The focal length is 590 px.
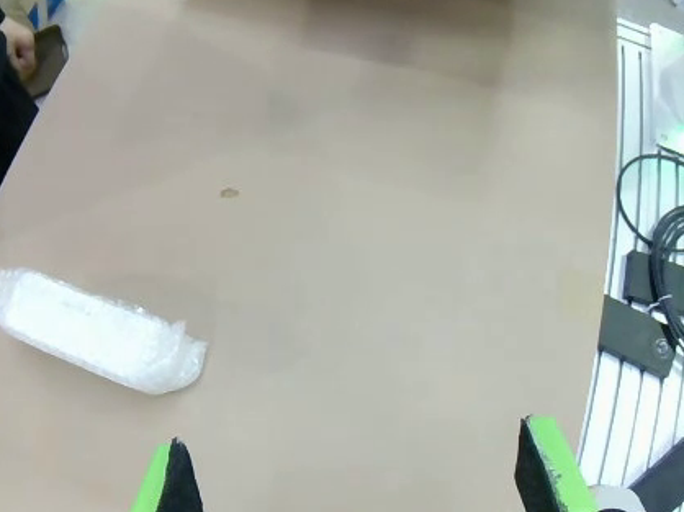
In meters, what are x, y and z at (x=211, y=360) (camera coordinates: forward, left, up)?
(0.484, 0.109, -0.088)

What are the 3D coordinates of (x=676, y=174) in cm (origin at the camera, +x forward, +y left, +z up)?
(72.3, -46.1, 11.5)

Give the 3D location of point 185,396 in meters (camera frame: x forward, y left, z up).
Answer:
(0.473, 0.130, -0.117)

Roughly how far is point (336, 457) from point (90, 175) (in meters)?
0.352

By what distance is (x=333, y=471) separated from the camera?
454 mm

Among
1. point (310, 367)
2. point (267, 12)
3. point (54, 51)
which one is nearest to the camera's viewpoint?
point (310, 367)

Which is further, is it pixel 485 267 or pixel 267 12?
pixel 267 12

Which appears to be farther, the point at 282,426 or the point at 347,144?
the point at 347,144

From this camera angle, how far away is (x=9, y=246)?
20.35 inches

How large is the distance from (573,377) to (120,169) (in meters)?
0.463

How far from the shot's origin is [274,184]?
54.2cm

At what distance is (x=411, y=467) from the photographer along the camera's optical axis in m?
0.457

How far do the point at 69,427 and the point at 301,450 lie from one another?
20.3 cm

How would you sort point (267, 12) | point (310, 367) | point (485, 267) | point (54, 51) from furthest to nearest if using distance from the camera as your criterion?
point (54, 51) > point (267, 12) > point (485, 267) > point (310, 367)

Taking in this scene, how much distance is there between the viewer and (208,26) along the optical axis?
0.608 metres

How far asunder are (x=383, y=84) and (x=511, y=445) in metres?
0.365

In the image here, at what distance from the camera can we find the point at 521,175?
1.804 feet

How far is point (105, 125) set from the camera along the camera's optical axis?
56.4cm

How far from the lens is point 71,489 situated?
17.33 inches

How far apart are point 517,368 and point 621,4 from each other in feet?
5.786

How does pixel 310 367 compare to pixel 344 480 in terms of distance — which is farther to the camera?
pixel 310 367

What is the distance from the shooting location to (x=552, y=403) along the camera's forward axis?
476 millimetres

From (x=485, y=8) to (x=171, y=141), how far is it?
0.377 metres
